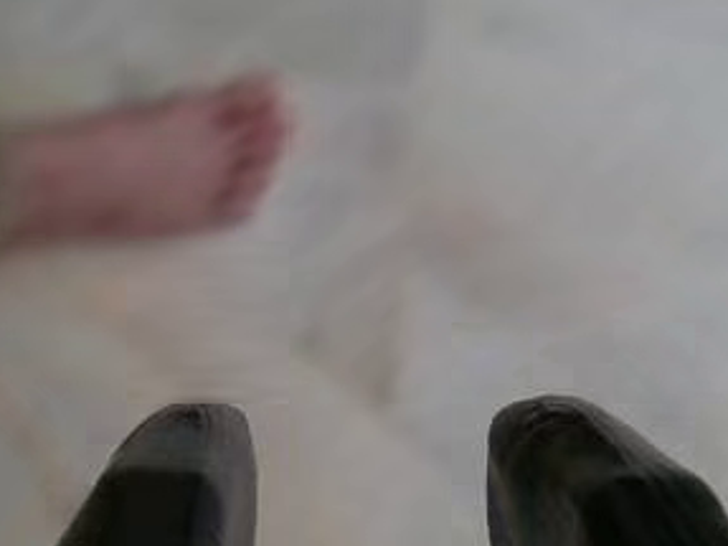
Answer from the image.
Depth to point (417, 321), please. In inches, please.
26.6 inches

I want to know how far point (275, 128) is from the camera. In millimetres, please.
753 millimetres

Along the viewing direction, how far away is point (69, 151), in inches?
27.7 inches

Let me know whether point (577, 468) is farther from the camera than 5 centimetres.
yes

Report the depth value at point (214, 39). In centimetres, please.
79.4 centimetres

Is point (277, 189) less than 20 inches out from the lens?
no

